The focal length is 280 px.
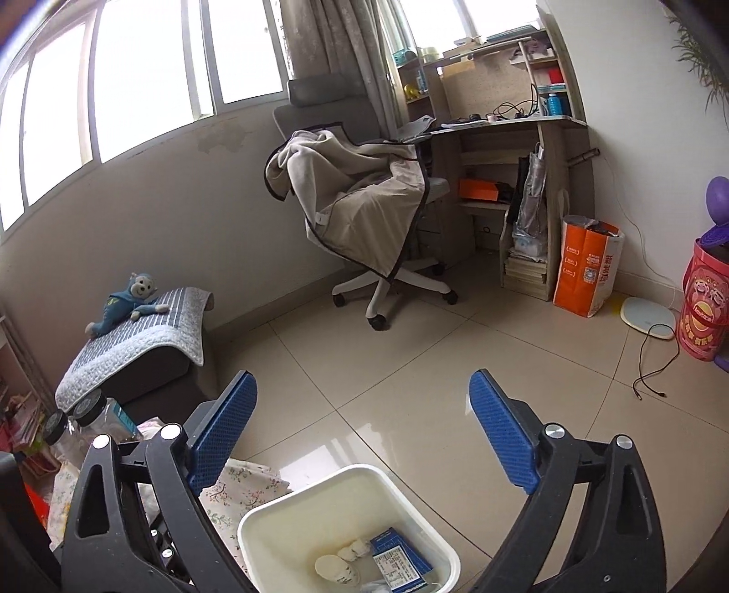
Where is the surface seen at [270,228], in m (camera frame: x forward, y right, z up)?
(1.260, -0.446, 0.333)

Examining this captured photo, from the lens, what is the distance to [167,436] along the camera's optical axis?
63 mm

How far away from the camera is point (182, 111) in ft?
2.926

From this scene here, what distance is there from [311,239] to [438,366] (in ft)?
1.814

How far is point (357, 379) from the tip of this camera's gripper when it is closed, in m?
0.768

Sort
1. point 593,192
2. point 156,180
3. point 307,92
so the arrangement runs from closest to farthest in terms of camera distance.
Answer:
point 593,192, point 156,180, point 307,92

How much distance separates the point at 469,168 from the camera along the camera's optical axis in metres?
1.325

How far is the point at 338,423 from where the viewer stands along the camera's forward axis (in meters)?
0.722

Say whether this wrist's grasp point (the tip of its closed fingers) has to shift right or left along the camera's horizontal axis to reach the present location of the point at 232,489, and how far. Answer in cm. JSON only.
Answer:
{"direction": "left", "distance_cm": 22.0}

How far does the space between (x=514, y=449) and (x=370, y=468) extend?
12.08 inches

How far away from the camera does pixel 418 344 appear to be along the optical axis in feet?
3.111

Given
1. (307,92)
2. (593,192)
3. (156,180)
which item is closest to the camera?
(593,192)

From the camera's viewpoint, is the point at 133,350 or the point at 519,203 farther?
the point at 519,203

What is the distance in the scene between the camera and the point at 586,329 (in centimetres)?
75.4

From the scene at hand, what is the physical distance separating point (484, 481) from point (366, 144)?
1.125 metres

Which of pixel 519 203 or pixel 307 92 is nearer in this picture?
pixel 519 203

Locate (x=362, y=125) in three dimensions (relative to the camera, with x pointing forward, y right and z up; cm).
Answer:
(116.8, -0.9, 82.6)

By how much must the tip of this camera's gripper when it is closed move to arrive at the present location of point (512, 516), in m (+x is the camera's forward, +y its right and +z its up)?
(0.248, 0.296, -0.399)

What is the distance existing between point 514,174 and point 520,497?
129.6 cm

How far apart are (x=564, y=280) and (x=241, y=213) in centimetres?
137.3

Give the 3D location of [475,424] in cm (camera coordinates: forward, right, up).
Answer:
(61.5, 27.6, -31.4)

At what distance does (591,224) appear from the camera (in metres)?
0.743

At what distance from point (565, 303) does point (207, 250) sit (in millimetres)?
1509

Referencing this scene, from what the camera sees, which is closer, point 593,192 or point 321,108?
point 593,192

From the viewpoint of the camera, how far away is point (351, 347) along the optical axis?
1.027 meters

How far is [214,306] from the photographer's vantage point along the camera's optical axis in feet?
3.933

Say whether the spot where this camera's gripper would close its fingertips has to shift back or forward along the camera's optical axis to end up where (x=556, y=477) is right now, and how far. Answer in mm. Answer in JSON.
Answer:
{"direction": "back", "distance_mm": 82}
